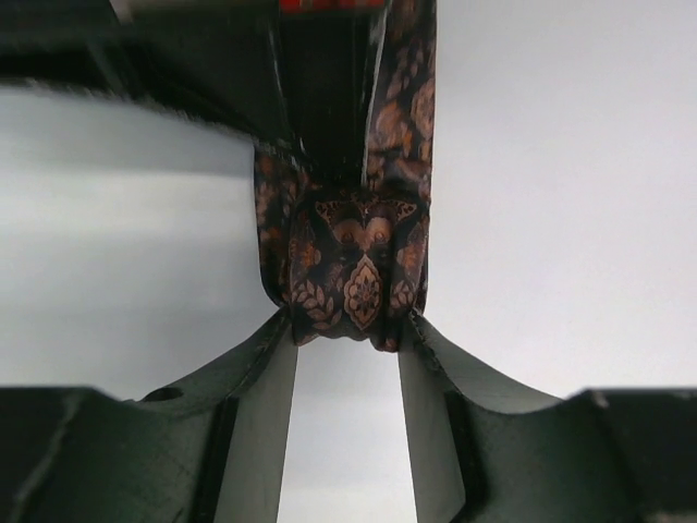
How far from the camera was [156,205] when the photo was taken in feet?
0.558

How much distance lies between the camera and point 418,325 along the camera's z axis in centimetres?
12.0

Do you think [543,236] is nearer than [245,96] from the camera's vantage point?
No

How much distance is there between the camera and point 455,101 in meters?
0.170

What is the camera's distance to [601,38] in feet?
0.554

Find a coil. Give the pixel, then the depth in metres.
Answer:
[354,263], 0.131 metres

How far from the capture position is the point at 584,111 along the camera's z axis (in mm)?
175

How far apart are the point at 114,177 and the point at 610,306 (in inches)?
8.71

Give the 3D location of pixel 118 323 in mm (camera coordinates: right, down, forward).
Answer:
(-99, 25, 179)

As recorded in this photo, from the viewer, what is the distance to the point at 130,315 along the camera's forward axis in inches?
7.05

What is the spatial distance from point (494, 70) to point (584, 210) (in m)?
0.071

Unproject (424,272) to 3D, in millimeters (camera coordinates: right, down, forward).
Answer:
(24, 3, 143)

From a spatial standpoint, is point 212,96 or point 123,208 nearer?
point 212,96

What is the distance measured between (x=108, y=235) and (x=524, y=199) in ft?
0.569

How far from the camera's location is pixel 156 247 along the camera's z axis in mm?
174

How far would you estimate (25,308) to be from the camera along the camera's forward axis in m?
0.175

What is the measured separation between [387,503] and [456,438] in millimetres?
168
